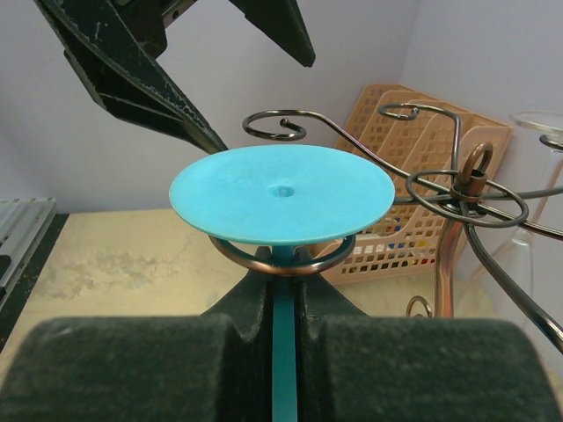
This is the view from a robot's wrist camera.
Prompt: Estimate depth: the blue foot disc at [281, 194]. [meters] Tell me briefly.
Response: The estimated depth of the blue foot disc at [281, 194] from the camera is 0.120 meters.

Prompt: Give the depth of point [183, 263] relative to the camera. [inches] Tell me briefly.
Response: The camera sees point [183, 263] at a depth of 23.5 inches.

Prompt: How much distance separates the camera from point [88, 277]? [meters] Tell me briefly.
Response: Point [88, 277] sits 0.545 meters from the camera.

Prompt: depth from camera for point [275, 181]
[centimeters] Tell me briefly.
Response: Point [275, 181] appears at a camera distance of 12.2 centimeters.

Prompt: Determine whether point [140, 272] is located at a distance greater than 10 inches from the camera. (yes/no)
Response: Yes

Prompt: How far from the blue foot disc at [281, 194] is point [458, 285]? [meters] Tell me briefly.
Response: As the crow flies, point [458, 285] to the blue foot disc at [281, 194] is 0.601 meters.

